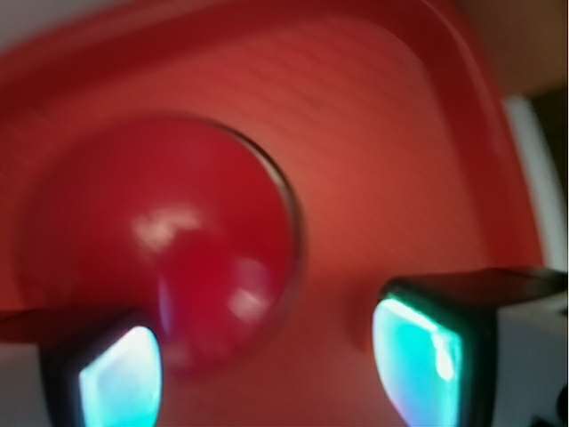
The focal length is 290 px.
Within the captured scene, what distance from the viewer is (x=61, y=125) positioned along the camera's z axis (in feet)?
0.330

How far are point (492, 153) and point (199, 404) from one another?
0.147m

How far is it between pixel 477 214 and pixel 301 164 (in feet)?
0.258

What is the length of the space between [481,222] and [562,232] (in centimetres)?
6.2

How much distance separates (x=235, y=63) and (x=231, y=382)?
4.72 inches

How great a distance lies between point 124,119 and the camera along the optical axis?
0.338 feet

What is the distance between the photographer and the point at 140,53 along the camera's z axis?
99mm

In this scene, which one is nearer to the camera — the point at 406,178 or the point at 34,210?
the point at 34,210

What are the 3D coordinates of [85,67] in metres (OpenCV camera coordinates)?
(-0.063, -0.052, 0.095)

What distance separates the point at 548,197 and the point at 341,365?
5.15 inches

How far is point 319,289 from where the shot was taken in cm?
11.2

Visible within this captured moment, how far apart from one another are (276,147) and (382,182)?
45 millimetres

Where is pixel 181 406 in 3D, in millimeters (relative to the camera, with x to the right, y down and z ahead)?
(-33, 71, 105)

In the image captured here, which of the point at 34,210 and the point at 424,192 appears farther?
the point at 424,192

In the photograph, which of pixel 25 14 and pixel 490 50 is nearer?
pixel 25 14

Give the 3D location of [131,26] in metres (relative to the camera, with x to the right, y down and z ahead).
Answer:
(-0.045, -0.062, 0.090)

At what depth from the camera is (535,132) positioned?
132 millimetres

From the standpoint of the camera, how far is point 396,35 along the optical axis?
114 millimetres

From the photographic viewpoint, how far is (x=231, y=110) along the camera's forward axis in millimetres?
108

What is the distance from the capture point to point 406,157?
0.383 feet

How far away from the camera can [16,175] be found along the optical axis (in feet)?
0.322
